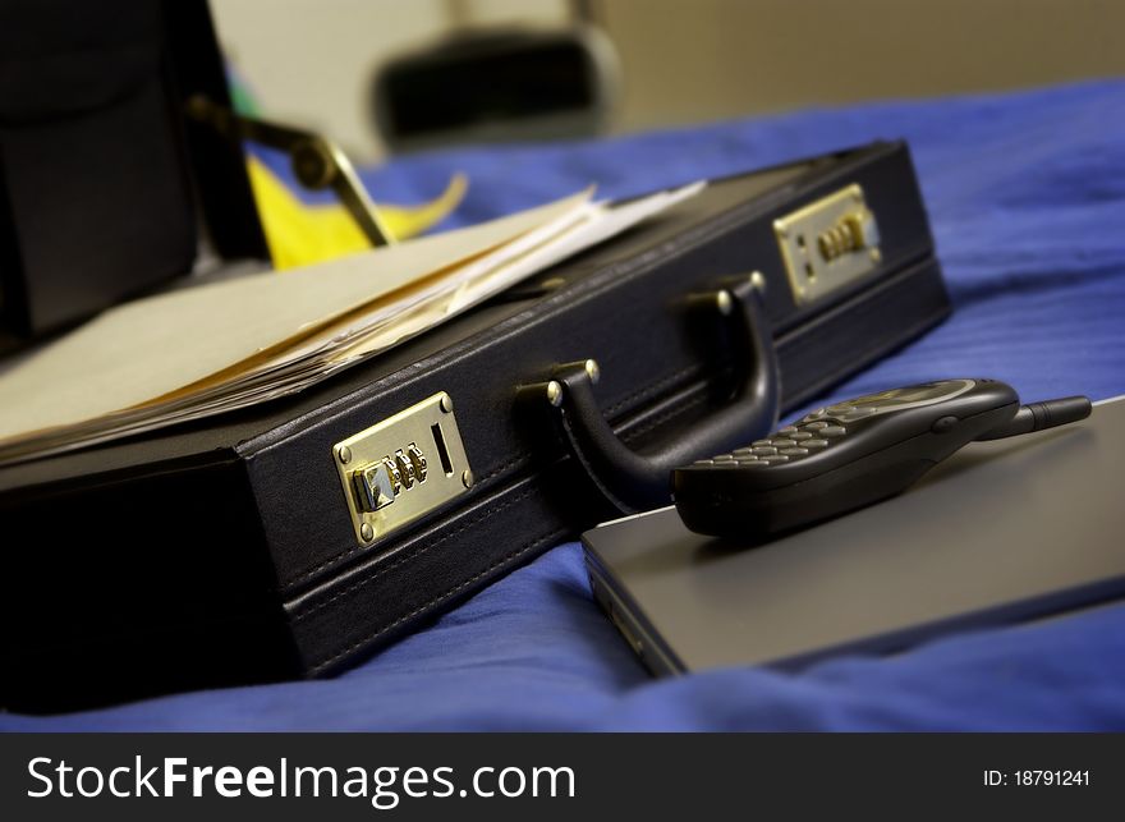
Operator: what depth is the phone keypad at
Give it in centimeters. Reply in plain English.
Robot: The distance between the lens and the phone keypad is 80 cm.
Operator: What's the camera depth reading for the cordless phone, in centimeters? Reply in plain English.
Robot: The image puts the cordless phone at a depth of 78 cm.
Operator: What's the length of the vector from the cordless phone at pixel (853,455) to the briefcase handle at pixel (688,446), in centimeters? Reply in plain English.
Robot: The distance of the cordless phone at pixel (853,455) from the briefcase handle at pixel (688,446) is about 16 cm.
